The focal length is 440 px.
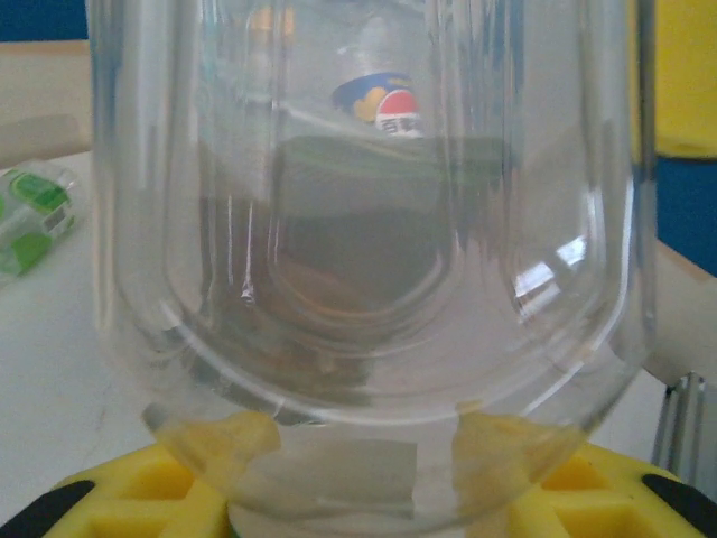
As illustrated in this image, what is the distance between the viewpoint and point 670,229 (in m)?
0.56

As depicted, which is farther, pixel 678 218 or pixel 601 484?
pixel 678 218

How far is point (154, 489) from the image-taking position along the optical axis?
0.223ft

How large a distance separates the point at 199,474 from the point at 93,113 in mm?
545

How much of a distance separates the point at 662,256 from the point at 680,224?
47mm

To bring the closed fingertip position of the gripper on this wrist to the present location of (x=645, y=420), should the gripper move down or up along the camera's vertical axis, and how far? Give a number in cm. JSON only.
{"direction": "down", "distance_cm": 14.5}

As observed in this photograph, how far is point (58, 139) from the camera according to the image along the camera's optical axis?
19.53 inches

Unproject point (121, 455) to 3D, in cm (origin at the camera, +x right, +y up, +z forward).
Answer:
(-17.2, -13.6, 31.7)

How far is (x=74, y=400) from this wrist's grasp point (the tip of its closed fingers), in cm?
32.8

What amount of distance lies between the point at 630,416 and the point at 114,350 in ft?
1.81

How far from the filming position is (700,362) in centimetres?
60.3

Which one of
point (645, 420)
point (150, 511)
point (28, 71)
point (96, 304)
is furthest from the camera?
point (645, 420)

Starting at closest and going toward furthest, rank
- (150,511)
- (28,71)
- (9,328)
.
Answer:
(150,511) < (9,328) < (28,71)

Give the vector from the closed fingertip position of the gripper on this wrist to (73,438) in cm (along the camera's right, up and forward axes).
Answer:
(-20.7, -8.8, 22.0)

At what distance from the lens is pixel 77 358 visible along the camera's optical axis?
13.94 inches

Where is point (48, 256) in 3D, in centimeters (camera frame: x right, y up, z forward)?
(-29.0, 1.2, 40.8)

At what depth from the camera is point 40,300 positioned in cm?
37.6

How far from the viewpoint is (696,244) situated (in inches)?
21.63

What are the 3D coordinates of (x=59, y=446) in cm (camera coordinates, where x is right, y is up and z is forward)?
(-21.1, -12.6, 30.8)

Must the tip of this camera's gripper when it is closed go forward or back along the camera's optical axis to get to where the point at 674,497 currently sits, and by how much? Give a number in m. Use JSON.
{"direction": "back", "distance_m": 0.036}

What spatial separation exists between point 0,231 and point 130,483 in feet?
1.29

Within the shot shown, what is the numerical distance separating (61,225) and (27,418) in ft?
0.59

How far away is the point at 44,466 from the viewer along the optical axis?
297 mm

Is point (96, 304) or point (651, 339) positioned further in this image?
point (651, 339)

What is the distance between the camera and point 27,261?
1.256 feet

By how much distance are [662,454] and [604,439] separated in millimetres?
76

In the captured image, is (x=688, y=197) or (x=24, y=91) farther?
(x=688, y=197)
